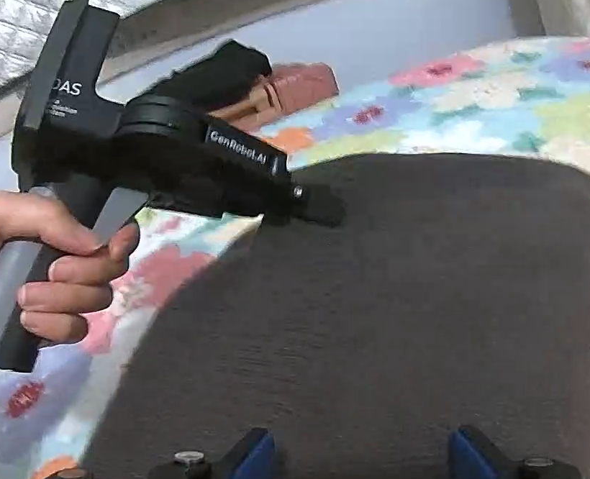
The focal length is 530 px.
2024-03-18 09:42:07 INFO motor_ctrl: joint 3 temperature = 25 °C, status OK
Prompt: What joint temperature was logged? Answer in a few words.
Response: 25 °C

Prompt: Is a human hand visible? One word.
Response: Yes

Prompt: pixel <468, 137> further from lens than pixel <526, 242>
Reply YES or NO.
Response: YES

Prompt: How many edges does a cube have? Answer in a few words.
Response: 12 edges

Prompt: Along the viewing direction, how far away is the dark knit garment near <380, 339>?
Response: ~23.3 cm

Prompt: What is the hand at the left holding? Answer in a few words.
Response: A black hand-held gripper

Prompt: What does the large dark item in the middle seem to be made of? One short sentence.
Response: It seems to be made of soft fabric.

